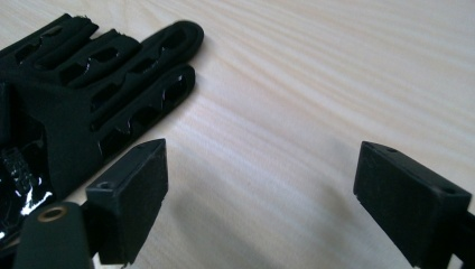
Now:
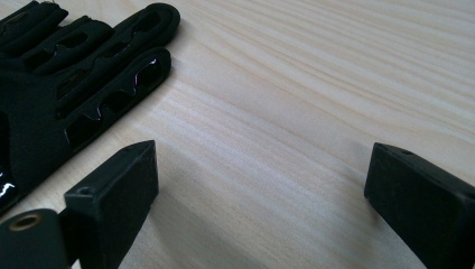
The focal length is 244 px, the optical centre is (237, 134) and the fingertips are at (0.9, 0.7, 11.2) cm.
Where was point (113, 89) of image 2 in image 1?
[143, 104]
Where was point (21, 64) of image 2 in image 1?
[56, 76]
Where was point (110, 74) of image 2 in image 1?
[139, 89]
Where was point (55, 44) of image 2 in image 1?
[87, 57]
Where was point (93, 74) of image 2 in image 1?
[124, 89]
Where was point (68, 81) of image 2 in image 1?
[101, 95]
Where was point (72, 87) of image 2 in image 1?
[104, 101]
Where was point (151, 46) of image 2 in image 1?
[178, 62]
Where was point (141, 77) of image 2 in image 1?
[168, 93]
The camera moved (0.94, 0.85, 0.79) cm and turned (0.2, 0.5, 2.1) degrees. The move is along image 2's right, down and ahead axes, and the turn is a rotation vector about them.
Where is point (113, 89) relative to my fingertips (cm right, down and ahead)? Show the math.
In image 1: (143, 104)
Lens distortion: small
Without the rotation = (143, 104) rotated by (-0.2, -0.5, -2.1) degrees = (140, 108)
Disparity in x = 140 - 113 = 27 px
Pixels from centre = 140 - 237 = -97 px
Depth = (focal length * move right - pixels from centre * move ahead) / disparity = (244 * 0.94 - (-97) * 0.79) / 27 = (229.36 - (-76.63)) / 27 = 305.99 / 27 = 11.3 cm
Right of the camera = (x - centre x) * depth / focal length = (113 - 237) * 11.3 / 244 = -5.7 cm
Down from the camera = (y - centre y) * depth / focal length = (89 - 134) * 11.3 / 244 = -2.1 cm
From the fingertips = (right, down, depth) - fingertips = (-5.7, -2.1, 11.3) - (0.9, 0.7, 11.2) = (-6.6, -2.8, 0.1) cm
Would closing now pinch that exact spot? no
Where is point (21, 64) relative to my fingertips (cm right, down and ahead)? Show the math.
In image 1: (56, 76)
Lens distortion: small
Without the rotation = (56, 76) rotated by (-0.2, -0.5, -2.1) degrees = (51, 83)
Disparity in x = 51 - 21 = 30 px
Pixels from centre = 51 - 237 = -186 px
Depth = (focal length * move right - pixels from centre * move ahead) / disparity = (244 * 0.94 - (-186) * 0.79) / 30 = (229.36 - (-146.94)) / 30 = 376.3 / 30 = 12.5 cm
Right of the camera = (x - centre x) * depth / focal length = (21 - 237) * 12.5 / 244 = -11.1 cm
Down from the camera = (y - centre y) * depth / focal length = (64 - 134) * 12.5 / 244 = -3.6 cm
From the fingertips = (right, down, depth) - fingertips = (-11.1, -3.6, 12.5) - (0.9, 0.7, 11.2) = (-12.0, -4.3, 1.3) cm
Would closing now pinch that exact spot? no
